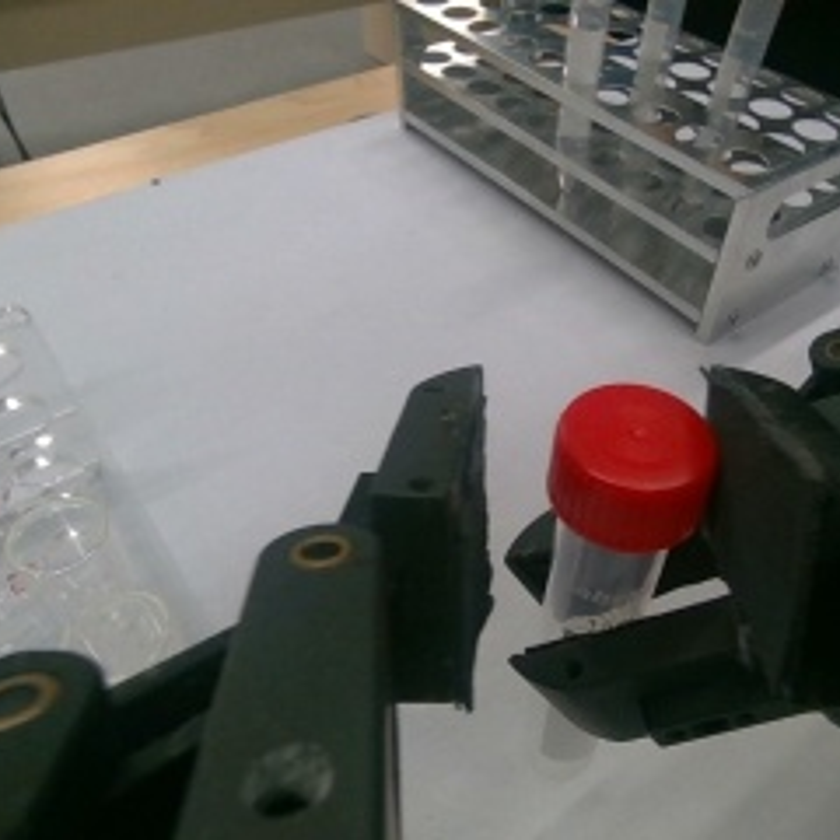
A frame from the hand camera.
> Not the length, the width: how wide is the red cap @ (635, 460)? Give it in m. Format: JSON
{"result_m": 0.018}
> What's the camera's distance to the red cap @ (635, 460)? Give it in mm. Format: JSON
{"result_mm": 88}
